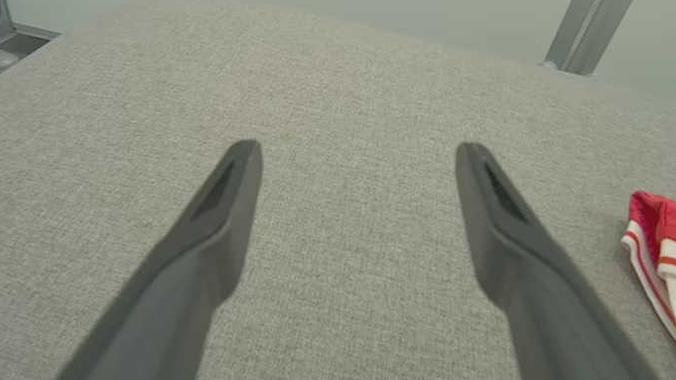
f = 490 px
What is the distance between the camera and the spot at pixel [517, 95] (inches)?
15.1 inches
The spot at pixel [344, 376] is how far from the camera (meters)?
0.210 meters
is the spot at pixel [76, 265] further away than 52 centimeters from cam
no
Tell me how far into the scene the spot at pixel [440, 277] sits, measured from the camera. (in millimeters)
247 millimeters
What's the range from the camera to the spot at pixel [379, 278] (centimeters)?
24.2 centimeters
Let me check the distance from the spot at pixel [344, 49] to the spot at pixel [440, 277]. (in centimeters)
23.3 centimeters
